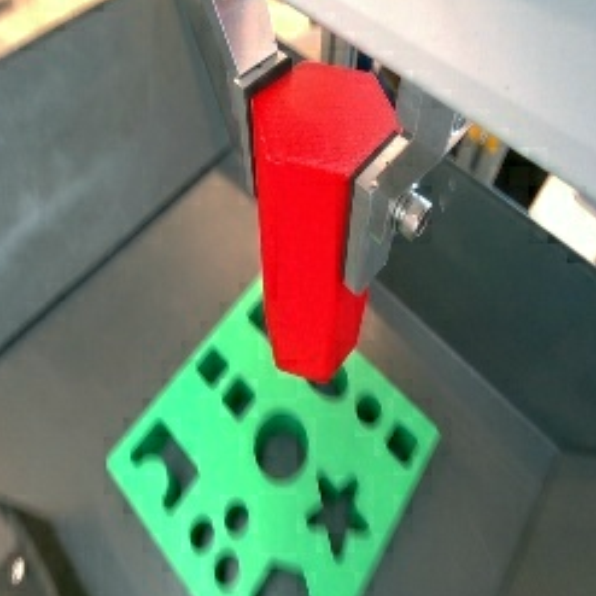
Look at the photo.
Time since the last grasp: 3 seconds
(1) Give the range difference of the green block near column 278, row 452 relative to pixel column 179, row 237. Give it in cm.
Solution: -12.6cm
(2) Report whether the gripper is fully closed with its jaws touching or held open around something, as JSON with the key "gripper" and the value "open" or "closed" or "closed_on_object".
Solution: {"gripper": "closed_on_object"}
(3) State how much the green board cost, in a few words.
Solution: Can't tell from the photo.
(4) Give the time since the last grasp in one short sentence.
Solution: The last grasp was 3 seconds ago.
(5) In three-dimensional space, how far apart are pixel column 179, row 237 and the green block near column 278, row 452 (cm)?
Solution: 26.9cm
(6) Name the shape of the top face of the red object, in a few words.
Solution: A hexagon.
